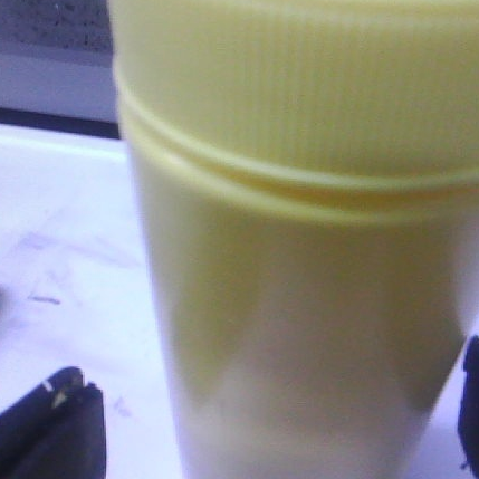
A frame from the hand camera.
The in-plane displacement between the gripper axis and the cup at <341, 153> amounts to 8 millimetres right and 56 millimetres up.
